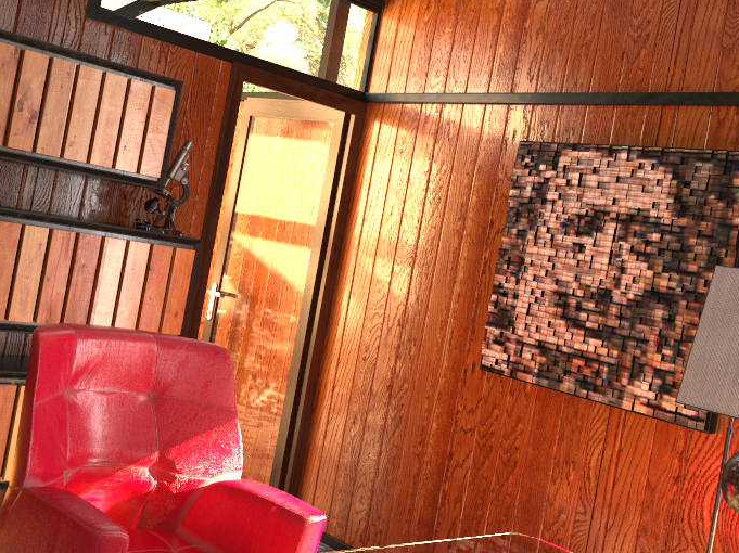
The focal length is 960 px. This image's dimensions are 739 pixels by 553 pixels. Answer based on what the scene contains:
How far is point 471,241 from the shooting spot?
3800 mm

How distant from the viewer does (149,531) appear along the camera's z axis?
8.14ft

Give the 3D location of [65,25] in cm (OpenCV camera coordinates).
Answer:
(-107, -89, 333)

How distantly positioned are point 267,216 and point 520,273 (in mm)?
1506

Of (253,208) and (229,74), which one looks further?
(253,208)

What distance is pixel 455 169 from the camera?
154 inches

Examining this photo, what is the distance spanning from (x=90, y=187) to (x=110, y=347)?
3.95 ft

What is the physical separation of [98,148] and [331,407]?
5.51 ft

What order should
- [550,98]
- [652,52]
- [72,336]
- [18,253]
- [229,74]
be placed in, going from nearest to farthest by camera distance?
[72,336]
[18,253]
[652,52]
[550,98]
[229,74]

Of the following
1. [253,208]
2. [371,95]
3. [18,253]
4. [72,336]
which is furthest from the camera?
[253,208]

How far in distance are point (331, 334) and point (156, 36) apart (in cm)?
153

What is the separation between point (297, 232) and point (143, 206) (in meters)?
0.97

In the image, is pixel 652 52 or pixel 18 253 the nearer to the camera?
pixel 18 253

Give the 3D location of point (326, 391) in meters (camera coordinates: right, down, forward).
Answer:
(-0.19, 0.51, 4.32)

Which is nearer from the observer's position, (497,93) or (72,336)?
(72,336)

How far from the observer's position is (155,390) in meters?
2.55

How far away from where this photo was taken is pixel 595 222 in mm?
3326

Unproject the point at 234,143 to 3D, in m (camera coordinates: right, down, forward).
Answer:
(-0.71, -0.70, 5.05)

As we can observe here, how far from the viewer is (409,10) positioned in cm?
419

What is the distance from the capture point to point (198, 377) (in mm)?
2548

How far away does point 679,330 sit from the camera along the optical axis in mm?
3062

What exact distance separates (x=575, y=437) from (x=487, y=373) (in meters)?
0.44

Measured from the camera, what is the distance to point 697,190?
3080 millimetres
